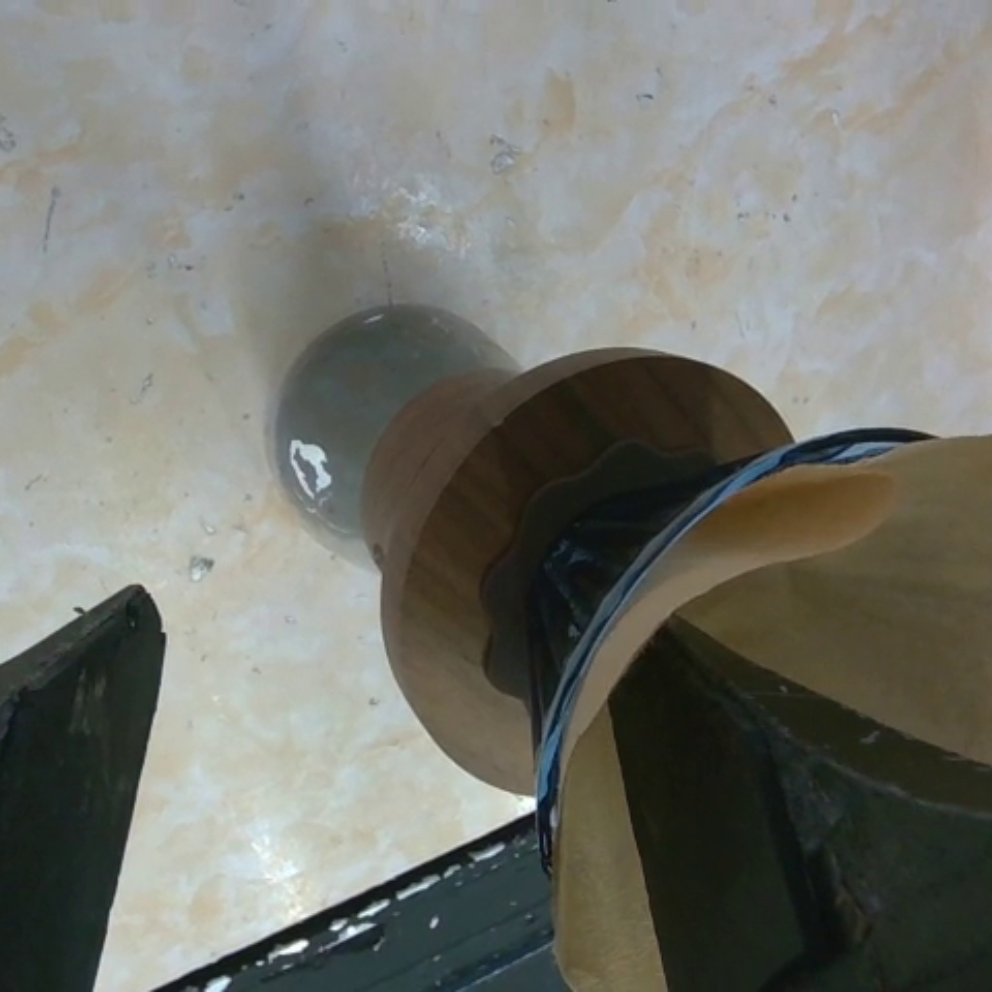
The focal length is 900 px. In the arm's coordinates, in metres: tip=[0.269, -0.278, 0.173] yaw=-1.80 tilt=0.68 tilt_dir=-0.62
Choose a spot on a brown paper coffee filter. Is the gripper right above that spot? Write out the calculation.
Brown paper coffee filter: at (988, 608)
Going straight down, the gripper lands at: (237, 440)
Error right in the picture ≈ 0.076 m
Error up in the picture ≈ 0.009 m (measured in the arm's xy plane; from this camera angle, the point appears below the landing spot)
Picture right, in the arm's axes = (cos(yaw), sin(yaw)) = (cos(-1.80), sin(-1.80)) = (-0.227, -0.974)
Picture up, in the arm's axes = (-sin(yaw), cos(yaw)) = (0.974, -0.227)
Move = error right × picture right + error up × picture up = 0.076 × (-0.227, -0.974) + 0.009 × (0.974, -0.227) = (-0.008, -0.076) m
Goal = tip + move = (0.269, -0.278) + (-0.008, -0.076) = (0.261, -0.354) m
Length of the move = √((-0.008)² + (-0.076)²) = 0.076 m
Lined up (within 0.02 m)? 0.076 ≥ 0.02, so no
